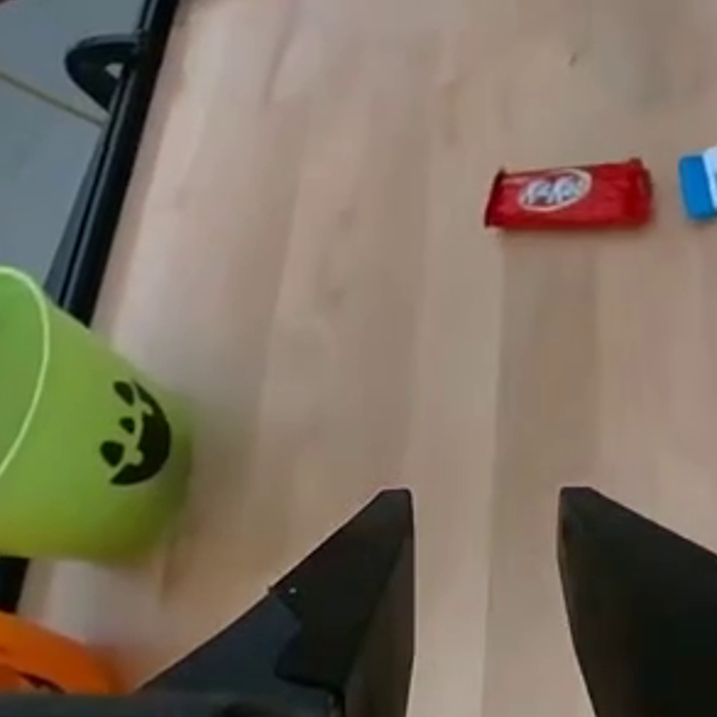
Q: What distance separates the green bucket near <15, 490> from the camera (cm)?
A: Around 35.1 centimetres.
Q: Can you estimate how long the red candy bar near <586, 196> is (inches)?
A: Around 3.1 inches.
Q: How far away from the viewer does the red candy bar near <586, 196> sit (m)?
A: Around 0.378 metres.
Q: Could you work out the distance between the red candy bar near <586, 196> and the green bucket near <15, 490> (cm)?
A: Around 29.5 centimetres.
